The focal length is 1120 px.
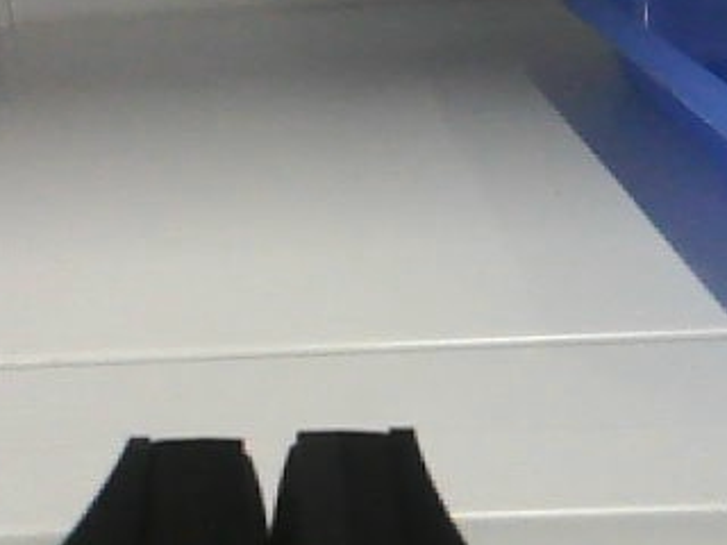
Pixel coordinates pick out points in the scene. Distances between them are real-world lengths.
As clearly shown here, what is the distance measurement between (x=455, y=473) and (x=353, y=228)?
0.111 meters

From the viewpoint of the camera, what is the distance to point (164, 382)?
225 mm

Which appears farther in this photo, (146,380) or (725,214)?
(725,214)

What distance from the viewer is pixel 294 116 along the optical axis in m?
0.391

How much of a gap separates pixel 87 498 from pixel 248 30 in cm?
36.2

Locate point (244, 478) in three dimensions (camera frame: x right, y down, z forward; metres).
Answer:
(-0.011, 0.019, 0.103)

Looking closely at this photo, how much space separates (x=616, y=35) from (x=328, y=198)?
0.346 ft

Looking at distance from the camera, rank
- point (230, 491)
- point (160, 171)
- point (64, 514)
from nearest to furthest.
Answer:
point (230, 491)
point (64, 514)
point (160, 171)

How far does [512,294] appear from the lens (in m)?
0.255

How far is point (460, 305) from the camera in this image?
9.90 inches

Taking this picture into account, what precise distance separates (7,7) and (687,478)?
1.491 ft

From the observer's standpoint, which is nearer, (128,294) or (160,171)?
(128,294)

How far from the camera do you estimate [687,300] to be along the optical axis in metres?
0.248

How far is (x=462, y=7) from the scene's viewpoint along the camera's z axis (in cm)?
55.0

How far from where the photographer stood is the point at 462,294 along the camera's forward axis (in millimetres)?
256

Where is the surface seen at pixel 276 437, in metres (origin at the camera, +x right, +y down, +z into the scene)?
(-0.016, 0.030, 0.207)

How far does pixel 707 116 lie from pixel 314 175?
113 mm

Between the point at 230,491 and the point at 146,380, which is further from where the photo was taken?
the point at 146,380

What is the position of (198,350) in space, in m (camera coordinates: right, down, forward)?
(-0.035, 0.017, 0.236)

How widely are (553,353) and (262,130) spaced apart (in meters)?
0.176

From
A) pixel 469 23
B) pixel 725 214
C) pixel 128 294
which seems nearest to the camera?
pixel 128 294

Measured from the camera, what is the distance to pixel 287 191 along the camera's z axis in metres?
0.322

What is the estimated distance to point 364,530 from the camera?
95mm
